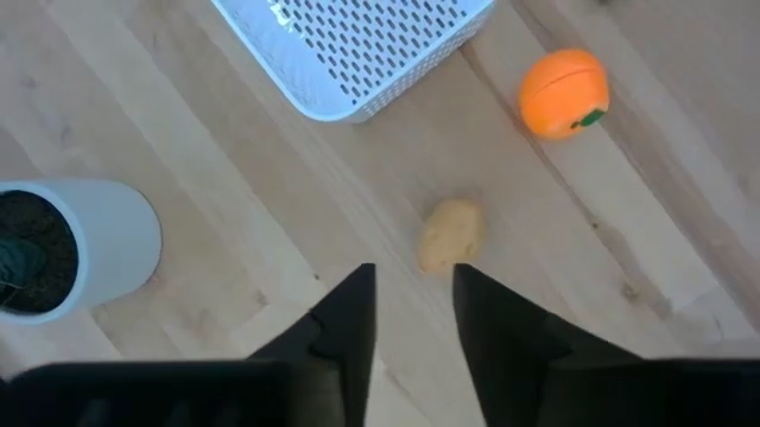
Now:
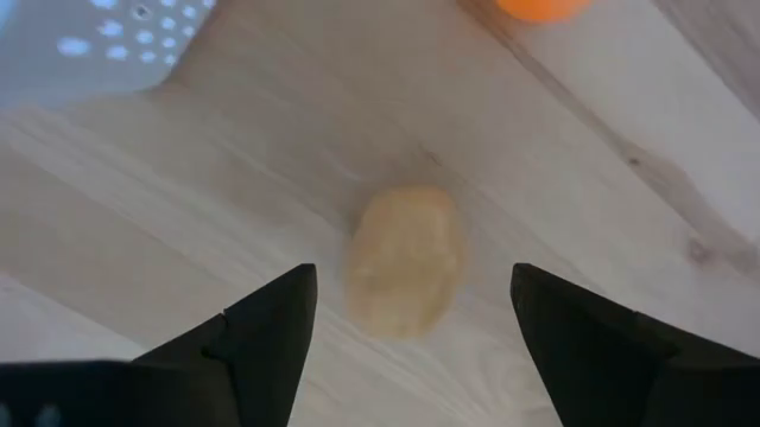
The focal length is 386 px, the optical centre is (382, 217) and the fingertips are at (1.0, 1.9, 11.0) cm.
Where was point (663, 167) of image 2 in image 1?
[612, 233]
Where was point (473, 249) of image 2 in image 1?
[493, 252]
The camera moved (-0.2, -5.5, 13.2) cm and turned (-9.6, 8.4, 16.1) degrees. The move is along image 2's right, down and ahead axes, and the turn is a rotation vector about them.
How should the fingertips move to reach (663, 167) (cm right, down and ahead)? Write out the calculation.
Same point in image 1: (612, 233)
Lens distortion: small
Corrected for the turn = (612, 233) rotated by (9.6, -8.4, -16.1) degrees = (532, 116)
Disparity in x = 532 - 663 = -131 px
Pixels from centre = 532 - 382 = 150 px
Depth = (focal length * move right - pixels from centre * move ahead) / disparity = (386 * (-0.2) - 150 * 13.2) / (-131) = (-77.2 - 1980) / (-131) = -2057.2 / (-131) = 15.7 cm
Right of the camera ≈ 11.6 cm
Down from the camera ≈ -2.1 cm
Offset = (right, down, depth) - fingertips = (11.6, -2.1, 15.7) - (1.0, 1.9, 11.0) = (10.6, -4.0, 4.7) cm
Between the fingers? no
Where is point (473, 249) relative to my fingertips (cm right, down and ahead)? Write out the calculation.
Same point in image 1: (493, 252)
Lens distortion: small
Corrected for the turn = (493, 252) rotated by (9.6, -8.4, -16.1) degrees = (431, 164)
Disparity in y = 164 - 249 = -85 px
Pixels from centre = 164 - 217 = -53 px
Depth = (focal length * move down - pixels from centre * move ahead) / disparity = (386 * (-5.5) - (-53) * 13.2) / (-85) = (-2123 - (-699.6)) / (-85) = -1423.4 / (-85) = 16.7 cm
Right of the camera = (x - centre x) * depth / focal length = (473 - 382) * 16.7 / 386 = 3.9 cm
Down from the camera = (y - centre y) * depth / focal length = (249 - 217) * 16.7 / 386 = 1.4 cm
Offset = (right, down, depth) - fingertips = (3.9, 1.4, 16.7) - (1.0, 1.9, 11.0) = (2.9, -0.5, 5.7) cm
Between the fingers? no
